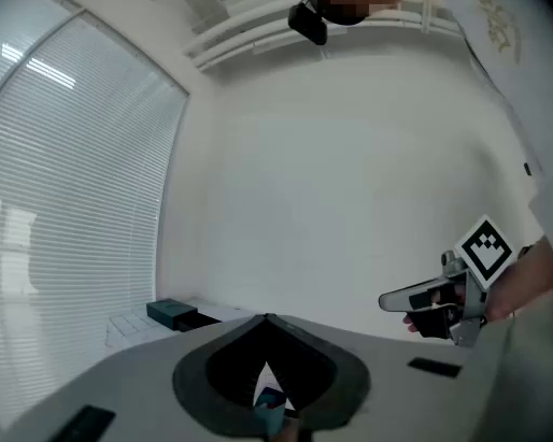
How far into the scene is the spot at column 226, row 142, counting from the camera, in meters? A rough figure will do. 1.18m.
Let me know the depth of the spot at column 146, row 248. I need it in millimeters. 740mm.
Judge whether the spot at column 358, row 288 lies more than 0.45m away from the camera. Yep.
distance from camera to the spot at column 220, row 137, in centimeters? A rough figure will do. 122cm.
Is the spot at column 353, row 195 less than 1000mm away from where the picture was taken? Yep.
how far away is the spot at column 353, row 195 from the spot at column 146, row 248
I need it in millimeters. 1153mm.
